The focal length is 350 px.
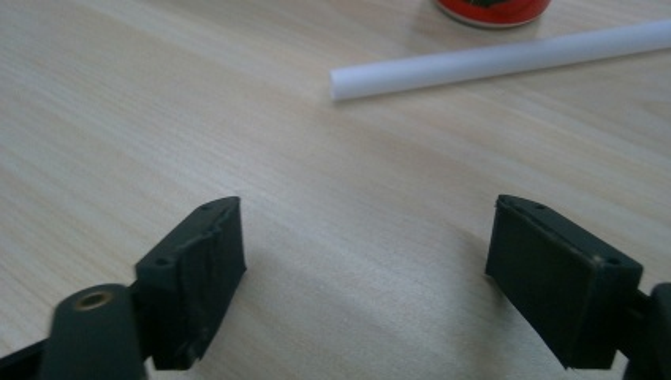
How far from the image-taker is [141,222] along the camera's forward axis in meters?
0.116

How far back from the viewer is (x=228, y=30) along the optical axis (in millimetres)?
161

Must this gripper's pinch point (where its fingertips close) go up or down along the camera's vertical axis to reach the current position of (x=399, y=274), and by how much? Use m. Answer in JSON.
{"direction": "down", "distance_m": 0.020}

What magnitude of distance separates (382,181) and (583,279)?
6.9 centimetres

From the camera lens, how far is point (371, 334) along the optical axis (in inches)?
3.86

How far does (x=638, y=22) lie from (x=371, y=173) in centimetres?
15.1

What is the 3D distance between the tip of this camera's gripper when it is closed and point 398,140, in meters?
0.034

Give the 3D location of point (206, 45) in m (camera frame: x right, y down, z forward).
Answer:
(-0.059, -0.066, 0.157)

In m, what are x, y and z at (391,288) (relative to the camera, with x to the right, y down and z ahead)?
(0.017, 0.030, 0.104)

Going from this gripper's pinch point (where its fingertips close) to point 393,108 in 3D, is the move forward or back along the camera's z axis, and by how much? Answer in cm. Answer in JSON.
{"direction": "forward", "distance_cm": 2.4}

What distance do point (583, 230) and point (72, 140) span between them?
167 millimetres

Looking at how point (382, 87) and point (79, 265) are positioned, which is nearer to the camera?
point (79, 265)

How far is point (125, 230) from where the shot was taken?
0.375ft

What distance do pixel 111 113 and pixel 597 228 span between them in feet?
0.604

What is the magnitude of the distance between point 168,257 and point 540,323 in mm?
76

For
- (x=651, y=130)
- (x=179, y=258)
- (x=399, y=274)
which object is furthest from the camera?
(x=651, y=130)

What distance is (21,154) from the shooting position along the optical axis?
0.130 metres

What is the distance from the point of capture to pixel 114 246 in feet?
0.367

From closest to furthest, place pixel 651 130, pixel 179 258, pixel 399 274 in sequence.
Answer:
pixel 179 258
pixel 399 274
pixel 651 130

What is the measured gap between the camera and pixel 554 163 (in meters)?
0.123

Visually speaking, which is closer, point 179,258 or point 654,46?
point 179,258

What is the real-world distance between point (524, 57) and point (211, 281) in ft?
0.478

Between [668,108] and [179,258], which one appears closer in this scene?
[179,258]

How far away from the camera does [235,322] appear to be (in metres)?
0.100

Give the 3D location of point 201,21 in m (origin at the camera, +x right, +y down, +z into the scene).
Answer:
(-0.064, -0.081, 0.165)

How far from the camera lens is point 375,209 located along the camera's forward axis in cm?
11.6

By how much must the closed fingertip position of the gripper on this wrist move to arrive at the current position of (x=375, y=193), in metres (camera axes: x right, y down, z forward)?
(0.005, -0.005, 0.007)
